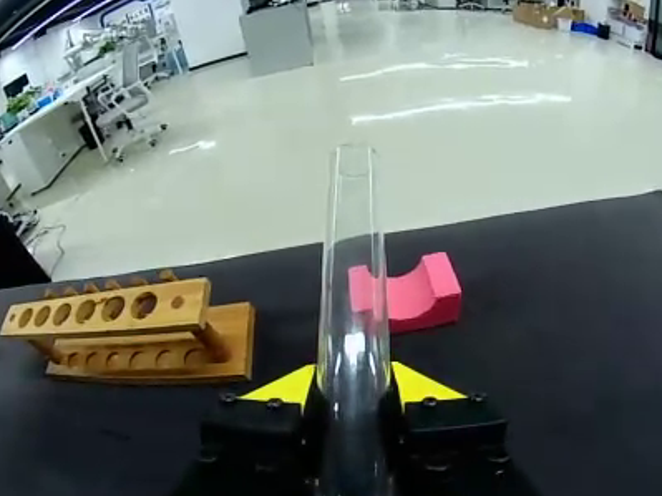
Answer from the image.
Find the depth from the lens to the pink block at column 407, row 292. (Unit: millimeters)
254 millimeters, roughly.

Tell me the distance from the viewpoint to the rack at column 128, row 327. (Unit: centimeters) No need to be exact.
I'd say 19 centimeters.

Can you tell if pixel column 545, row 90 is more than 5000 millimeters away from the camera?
No

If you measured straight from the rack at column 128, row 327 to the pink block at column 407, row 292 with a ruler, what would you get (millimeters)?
Roughly 197 millimeters.

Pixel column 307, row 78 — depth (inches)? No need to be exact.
121 inches or so.

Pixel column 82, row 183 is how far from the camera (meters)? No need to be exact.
About 2.49 meters from the camera.

